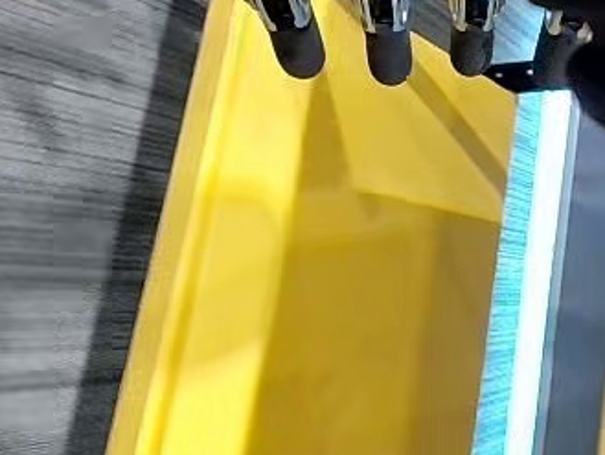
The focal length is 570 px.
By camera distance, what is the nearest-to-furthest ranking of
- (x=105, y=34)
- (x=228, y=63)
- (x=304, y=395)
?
(x=228, y=63) → (x=304, y=395) → (x=105, y=34)

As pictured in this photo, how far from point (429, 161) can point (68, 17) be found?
359mm

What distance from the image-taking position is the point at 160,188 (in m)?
0.629

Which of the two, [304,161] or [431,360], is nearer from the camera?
[304,161]

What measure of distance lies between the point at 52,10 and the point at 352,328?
0.388m

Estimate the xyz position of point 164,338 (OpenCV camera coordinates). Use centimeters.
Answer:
(-9.1, 7.5, 42.8)

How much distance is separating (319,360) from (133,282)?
21.7 centimetres

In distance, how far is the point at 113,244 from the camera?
0.606 m

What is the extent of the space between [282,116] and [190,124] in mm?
69

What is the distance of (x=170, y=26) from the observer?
61.8 cm

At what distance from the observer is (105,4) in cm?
57.9

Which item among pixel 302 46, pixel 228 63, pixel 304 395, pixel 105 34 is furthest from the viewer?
pixel 105 34

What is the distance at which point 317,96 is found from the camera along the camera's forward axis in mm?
493

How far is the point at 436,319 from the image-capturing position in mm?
615

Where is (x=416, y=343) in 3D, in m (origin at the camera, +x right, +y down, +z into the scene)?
(0.119, 0.122, 0.597)

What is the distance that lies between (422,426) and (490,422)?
1.451 ft

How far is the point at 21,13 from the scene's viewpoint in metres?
0.540

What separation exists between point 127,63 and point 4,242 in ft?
0.636

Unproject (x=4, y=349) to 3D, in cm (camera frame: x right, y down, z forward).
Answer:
(-24.6, 10.2, 55.9)

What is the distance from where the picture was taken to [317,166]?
1.633 feet

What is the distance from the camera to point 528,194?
3.344 ft

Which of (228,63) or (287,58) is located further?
(228,63)

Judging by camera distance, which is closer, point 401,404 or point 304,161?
point 304,161
